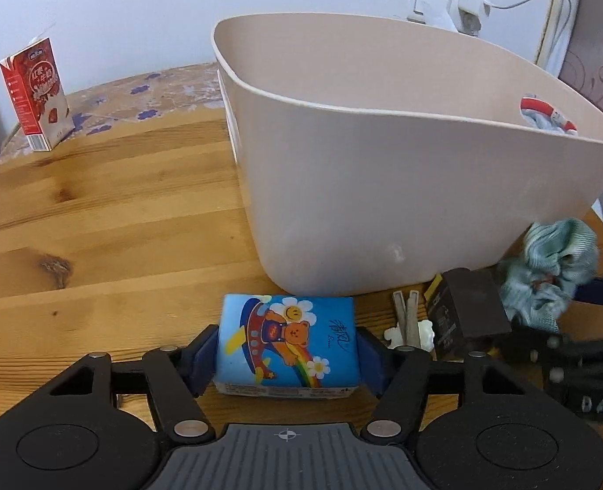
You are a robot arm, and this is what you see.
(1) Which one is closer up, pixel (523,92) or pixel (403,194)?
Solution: Pixel (403,194), it seems.
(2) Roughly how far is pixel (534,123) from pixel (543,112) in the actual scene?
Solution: The distance is about 3.3 cm.
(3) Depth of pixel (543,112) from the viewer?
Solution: Somewhere near 48.7 cm.
